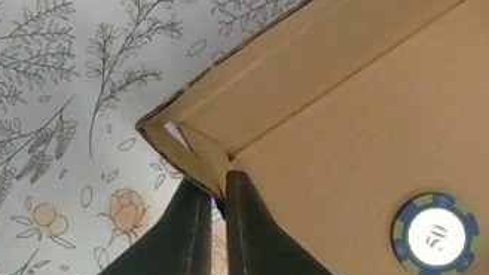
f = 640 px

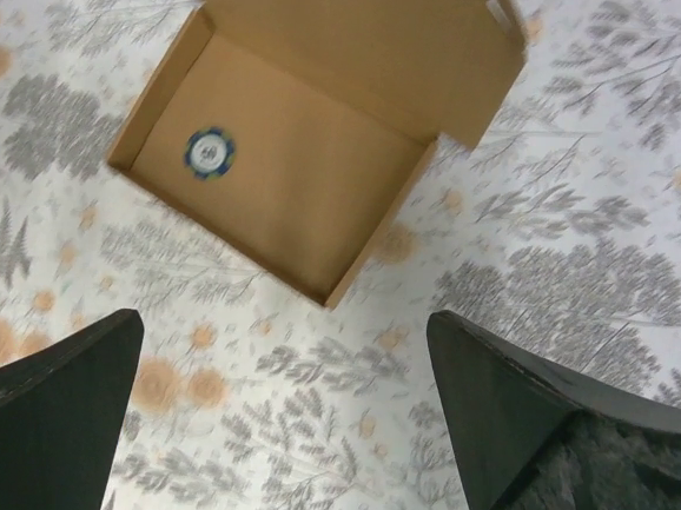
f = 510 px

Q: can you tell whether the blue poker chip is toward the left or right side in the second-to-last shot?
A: Right.
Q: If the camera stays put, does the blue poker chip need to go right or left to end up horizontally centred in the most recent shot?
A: Right.
